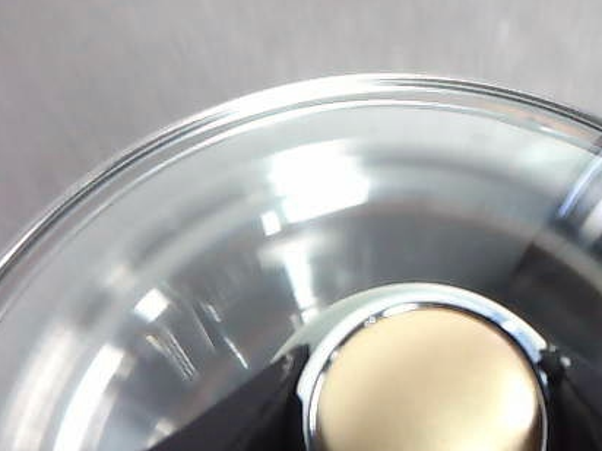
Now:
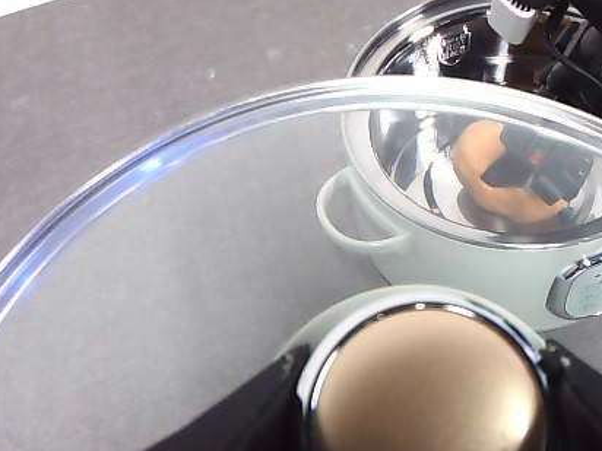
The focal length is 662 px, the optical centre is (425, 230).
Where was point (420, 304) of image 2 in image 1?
moved
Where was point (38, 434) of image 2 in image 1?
out of view
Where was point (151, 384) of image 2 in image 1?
out of view
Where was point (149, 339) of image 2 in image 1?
out of view
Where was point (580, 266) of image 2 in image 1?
out of view
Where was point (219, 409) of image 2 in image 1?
on the gripper
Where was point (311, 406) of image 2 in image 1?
moved
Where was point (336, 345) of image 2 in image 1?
moved
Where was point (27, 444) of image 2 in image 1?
out of view
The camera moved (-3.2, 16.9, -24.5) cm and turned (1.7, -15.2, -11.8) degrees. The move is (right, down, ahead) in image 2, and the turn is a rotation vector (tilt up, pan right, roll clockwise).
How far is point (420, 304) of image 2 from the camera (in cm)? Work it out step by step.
In image 1: it moved, so can't triangulate
Estimated depth ≈ 11.0 cm
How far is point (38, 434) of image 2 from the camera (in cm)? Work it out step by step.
In image 1: out of view, so can't triangulate
Estimated depth ≈ 48.0 cm
